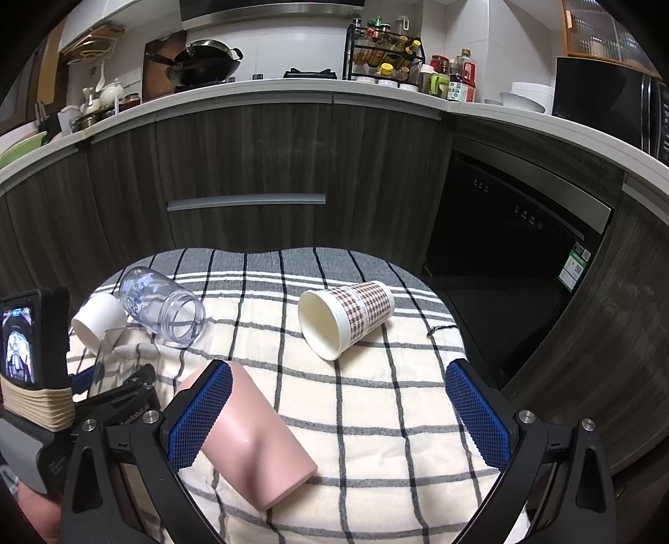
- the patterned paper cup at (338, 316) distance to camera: 9 inches
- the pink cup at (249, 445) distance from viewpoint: 5 inches
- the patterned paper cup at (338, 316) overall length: 4 inches
